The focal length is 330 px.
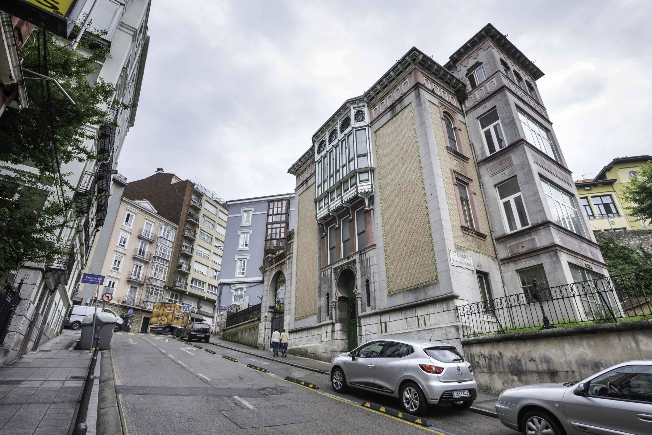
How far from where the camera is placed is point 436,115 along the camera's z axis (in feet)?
56.8

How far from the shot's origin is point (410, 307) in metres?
14.0

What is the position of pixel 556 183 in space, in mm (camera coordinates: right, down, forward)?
(11579, -1692, 16469)

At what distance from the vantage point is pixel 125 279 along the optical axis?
145 ft

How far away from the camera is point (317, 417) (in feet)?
22.4

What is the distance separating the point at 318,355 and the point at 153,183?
5081 centimetres

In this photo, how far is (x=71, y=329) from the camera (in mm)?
32312

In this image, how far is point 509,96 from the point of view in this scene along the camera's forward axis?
56.4ft

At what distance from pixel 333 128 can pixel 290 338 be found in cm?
1421

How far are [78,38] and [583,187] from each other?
47.9 m

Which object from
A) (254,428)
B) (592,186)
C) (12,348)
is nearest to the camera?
(254,428)

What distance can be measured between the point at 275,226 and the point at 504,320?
38.6m

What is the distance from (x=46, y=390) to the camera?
8141 mm

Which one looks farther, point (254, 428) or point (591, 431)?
point (254, 428)

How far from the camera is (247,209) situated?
54.2 metres

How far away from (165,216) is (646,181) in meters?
57.7

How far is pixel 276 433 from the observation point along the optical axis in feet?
18.8

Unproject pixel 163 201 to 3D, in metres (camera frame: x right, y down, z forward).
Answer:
(-27.39, -2.68, 55.16)

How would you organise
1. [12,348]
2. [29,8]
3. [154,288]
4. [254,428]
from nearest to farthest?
[29,8] < [254,428] < [12,348] < [154,288]

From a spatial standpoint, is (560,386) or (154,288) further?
(154,288)

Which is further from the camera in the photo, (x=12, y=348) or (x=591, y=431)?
(x=12, y=348)

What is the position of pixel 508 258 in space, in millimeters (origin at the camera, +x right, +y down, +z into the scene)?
(8329, 1853, 14977)

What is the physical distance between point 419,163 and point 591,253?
30.1 feet
